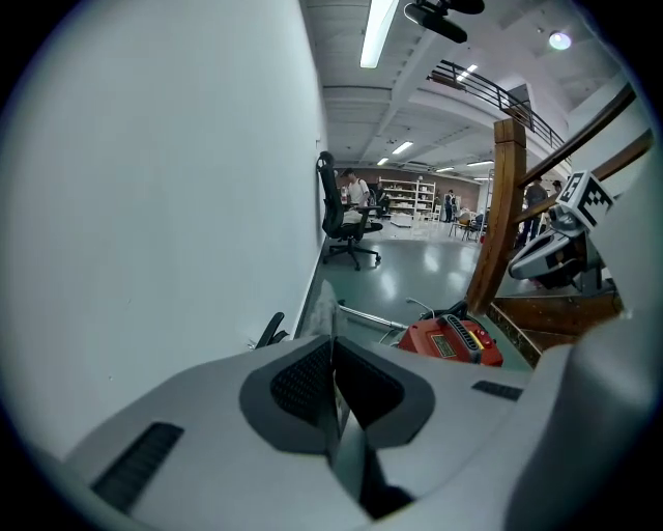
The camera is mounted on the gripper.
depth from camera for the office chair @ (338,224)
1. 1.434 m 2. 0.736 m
1.
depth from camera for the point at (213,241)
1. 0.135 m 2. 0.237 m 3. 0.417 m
2.
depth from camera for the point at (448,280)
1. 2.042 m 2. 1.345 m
2.
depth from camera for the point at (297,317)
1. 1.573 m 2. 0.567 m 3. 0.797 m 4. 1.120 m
3.
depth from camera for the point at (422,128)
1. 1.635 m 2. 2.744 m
2.
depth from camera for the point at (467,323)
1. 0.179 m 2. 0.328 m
2.
